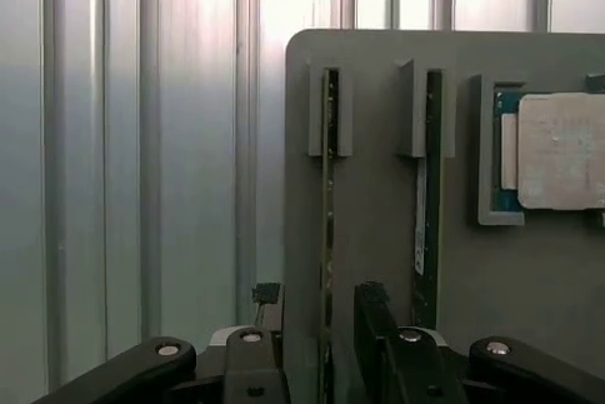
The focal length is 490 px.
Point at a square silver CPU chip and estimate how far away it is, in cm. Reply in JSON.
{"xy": [573, 156], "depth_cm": 18.1}
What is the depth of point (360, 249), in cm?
19.6
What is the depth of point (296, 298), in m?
0.198
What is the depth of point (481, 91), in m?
0.184
